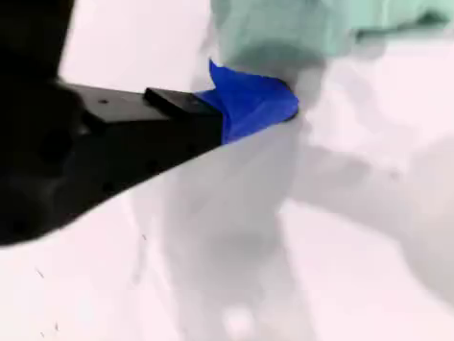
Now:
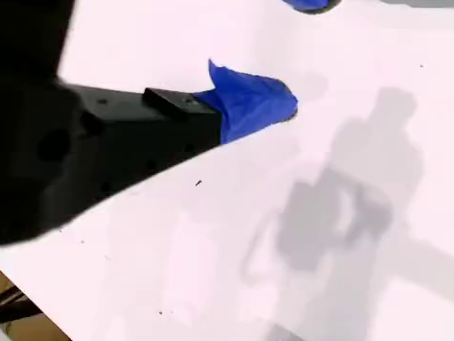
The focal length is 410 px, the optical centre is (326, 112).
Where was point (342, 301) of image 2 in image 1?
out of view
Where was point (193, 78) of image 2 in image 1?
[389, 48]
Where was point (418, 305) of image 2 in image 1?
out of view
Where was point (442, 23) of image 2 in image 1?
out of view
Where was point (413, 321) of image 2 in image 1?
out of view
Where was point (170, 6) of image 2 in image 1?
out of view
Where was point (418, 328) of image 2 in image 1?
out of view
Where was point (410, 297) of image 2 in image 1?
out of view
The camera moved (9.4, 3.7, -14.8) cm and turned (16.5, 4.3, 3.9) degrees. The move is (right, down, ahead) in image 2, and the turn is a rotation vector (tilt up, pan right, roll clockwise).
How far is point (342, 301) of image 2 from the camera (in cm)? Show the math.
Same point in image 1: out of view, so can't triangulate
Depth: about 18.6 cm
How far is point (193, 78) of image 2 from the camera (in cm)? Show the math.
Same point in image 1: (389, 48)
Lens distortion: too large to triangulate
Depth: about 26.6 cm
